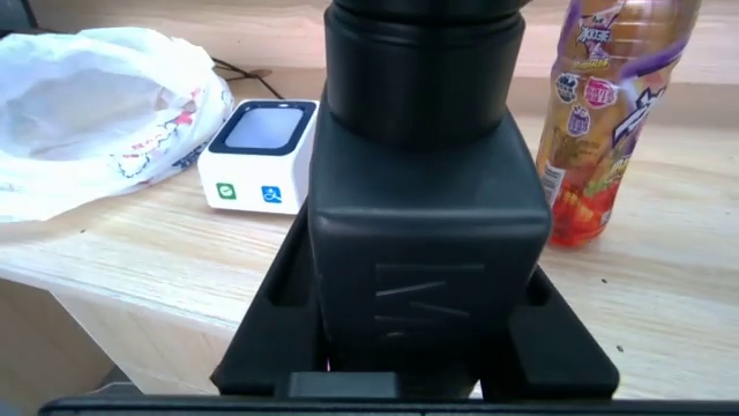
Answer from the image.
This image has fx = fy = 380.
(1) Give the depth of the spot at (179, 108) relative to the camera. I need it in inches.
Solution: 22.4 inches.
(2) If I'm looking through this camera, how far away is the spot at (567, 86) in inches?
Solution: 9.4 inches.
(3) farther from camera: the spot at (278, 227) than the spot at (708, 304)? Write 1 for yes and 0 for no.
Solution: 1
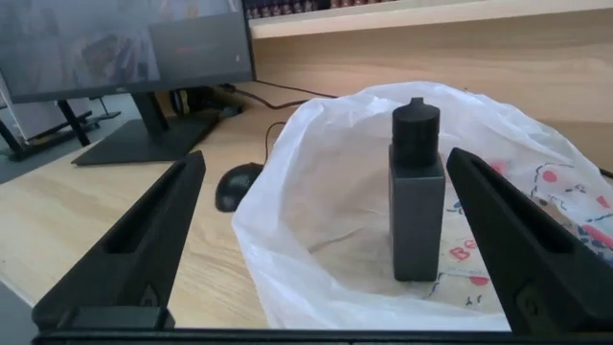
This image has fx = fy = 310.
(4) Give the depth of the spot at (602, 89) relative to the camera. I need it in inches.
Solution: 15.7 inches.
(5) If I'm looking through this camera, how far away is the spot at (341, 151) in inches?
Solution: 13.0 inches.
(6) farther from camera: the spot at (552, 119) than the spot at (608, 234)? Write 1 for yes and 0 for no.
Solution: 1
